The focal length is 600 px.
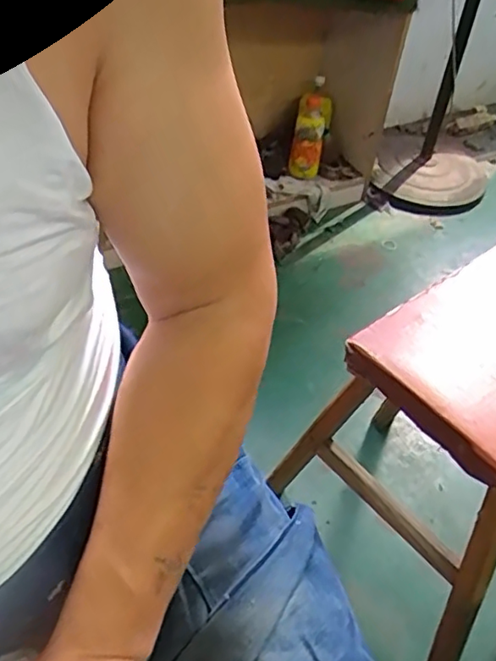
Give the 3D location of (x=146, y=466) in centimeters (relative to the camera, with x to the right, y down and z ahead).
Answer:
(-6.0, 8.0, 35.6)

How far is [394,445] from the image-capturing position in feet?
3.853

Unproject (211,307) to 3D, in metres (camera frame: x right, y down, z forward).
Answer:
(-0.022, -0.014, 0.355)

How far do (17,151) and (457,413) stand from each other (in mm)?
501

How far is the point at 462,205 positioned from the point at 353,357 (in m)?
1.312

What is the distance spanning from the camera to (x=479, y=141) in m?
2.206

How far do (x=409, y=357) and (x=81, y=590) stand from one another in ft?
1.412

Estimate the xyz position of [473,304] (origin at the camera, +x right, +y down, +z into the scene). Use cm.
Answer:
(27.4, -3.2, 72.2)

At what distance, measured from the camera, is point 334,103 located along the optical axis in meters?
1.746

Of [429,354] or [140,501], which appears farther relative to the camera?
[429,354]

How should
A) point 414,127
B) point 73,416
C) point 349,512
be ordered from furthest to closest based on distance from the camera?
point 414,127 > point 349,512 > point 73,416

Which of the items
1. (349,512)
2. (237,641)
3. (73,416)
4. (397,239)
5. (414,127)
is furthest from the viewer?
(414,127)

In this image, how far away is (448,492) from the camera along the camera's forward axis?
1.112m

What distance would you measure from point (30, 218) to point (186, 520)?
0.196 m

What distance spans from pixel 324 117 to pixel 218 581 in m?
1.552

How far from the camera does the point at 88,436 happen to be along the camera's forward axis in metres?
0.360

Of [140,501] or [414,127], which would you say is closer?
[140,501]

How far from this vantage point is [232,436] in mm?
368

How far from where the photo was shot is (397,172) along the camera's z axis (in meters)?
1.884

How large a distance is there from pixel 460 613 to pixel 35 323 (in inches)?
28.48

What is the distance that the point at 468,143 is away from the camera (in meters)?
2.205

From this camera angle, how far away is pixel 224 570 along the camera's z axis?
414mm

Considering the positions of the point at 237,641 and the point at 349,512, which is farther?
the point at 349,512
